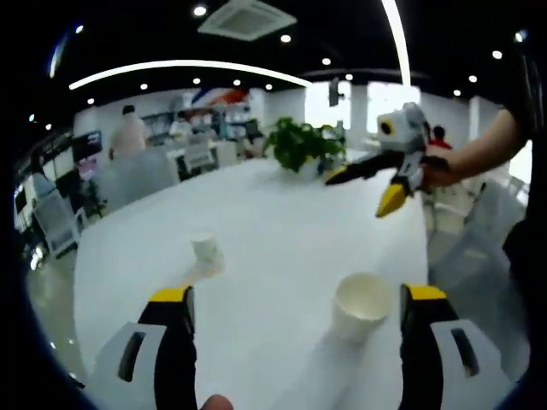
By my estimate, the green leafy plant seen at (301,143) is 28.8 inches from the camera.
Checking the long white worktop seen at (283,222) against the smaller-looking white paper cup seen at (206,254), the one with less depth is the smaller-looking white paper cup.
Along the camera's viewing axis, the point at (220,292) is 11.8 inches out.
The point at (262,319) is at a depth of 10.1 inches.
Comparing the point at (363,73) and the wide-mouthed white paper cup seen at (361,304), the smaller distance from the camera belongs to the wide-mouthed white paper cup seen at (361,304).
The point at (272,111) lies at roughly 230.3 inches from the camera.
By my estimate, the point at (190,178) is 99.7 inches from the camera.
The distance between the lens and the point at (340,128) is 86.9 inches.
